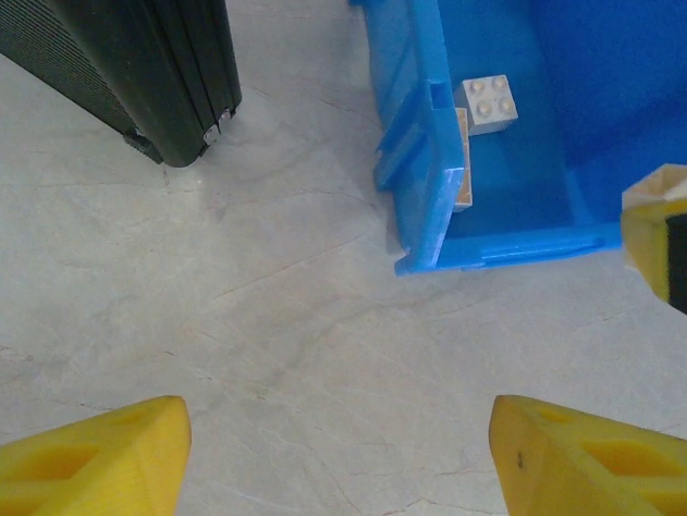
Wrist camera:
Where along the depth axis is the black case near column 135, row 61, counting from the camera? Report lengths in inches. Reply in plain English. Seen from the camera, the black case near column 135, row 61 lies at a depth of 6.0 inches.
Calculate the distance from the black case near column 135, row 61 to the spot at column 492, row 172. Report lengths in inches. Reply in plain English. From the black case near column 135, row 61 to the spot at column 492, row 172 it is 9.0 inches.
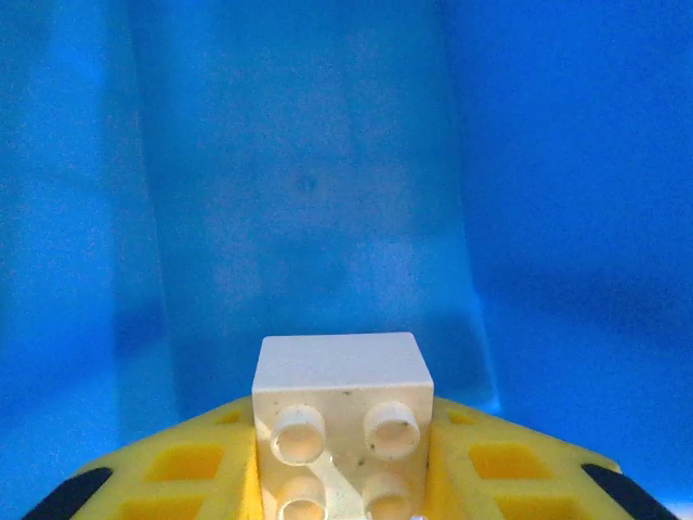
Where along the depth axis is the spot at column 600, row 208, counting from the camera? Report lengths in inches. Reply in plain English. Seen from the camera, the spot at column 600, row 208 lies at a depth of 4.1 inches.
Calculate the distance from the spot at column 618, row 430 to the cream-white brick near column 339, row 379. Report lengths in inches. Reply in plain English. From the spot at column 618, row 430 to the cream-white brick near column 339, row 379 it is 3.1 inches.
